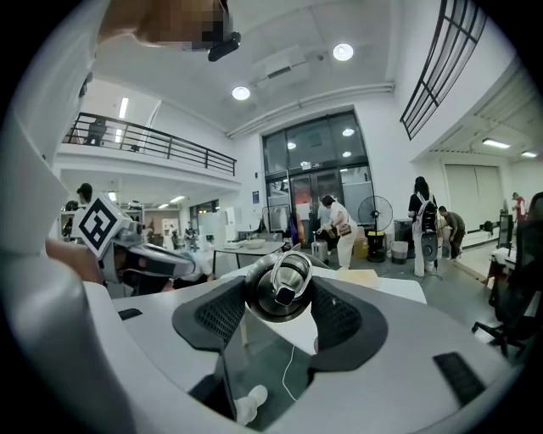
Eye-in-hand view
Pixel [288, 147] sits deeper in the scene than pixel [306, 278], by 469 cm.
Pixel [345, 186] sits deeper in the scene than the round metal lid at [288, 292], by 372 cm.
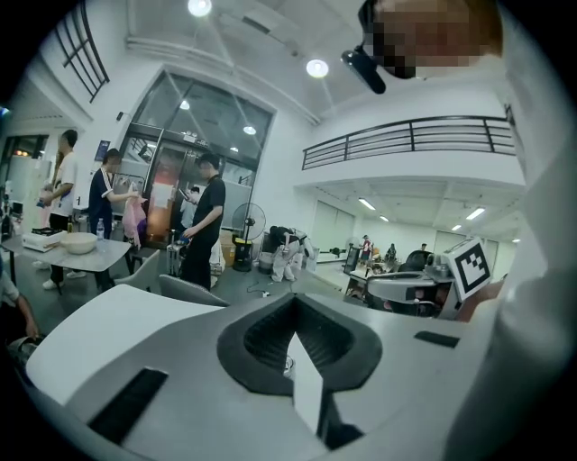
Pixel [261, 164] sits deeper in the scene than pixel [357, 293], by 125 cm.
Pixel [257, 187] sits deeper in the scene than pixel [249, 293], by 148 cm.
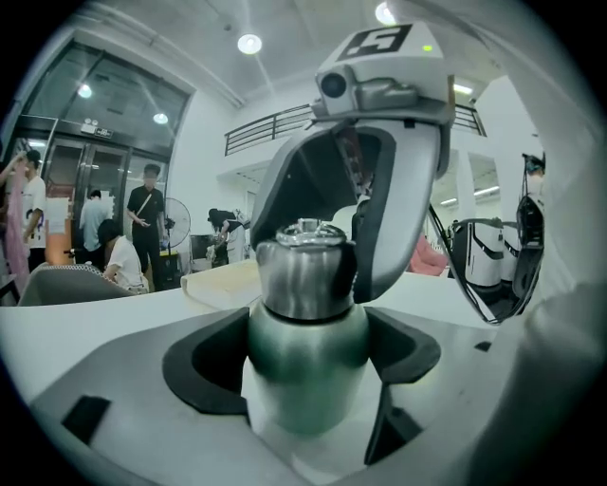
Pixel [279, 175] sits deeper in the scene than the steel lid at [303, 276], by 2 cm.
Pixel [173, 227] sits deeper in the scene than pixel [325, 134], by 206 cm.
